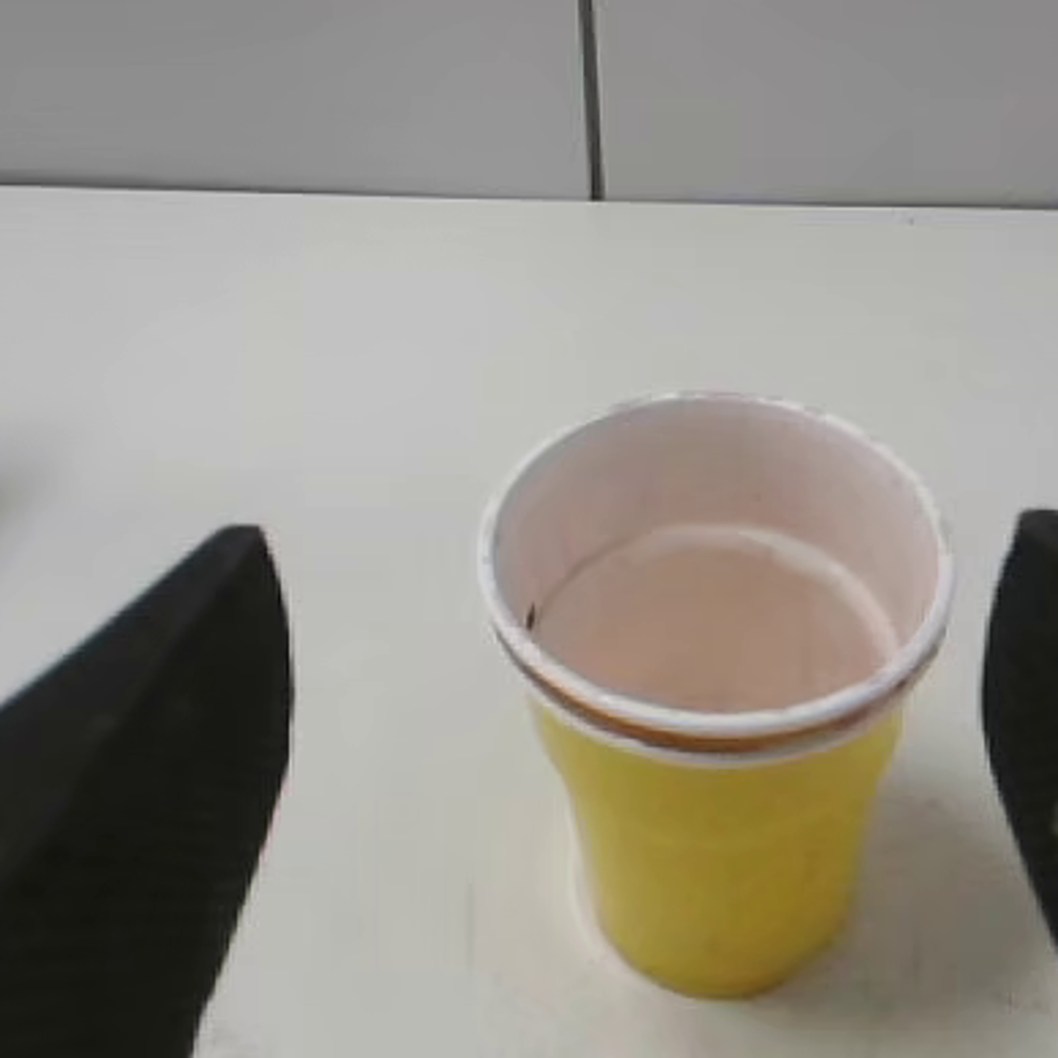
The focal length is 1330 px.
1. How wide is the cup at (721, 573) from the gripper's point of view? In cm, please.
6.1 centimeters
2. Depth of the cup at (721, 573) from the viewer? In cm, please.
23.8 centimeters
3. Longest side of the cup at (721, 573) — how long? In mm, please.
96 millimeters
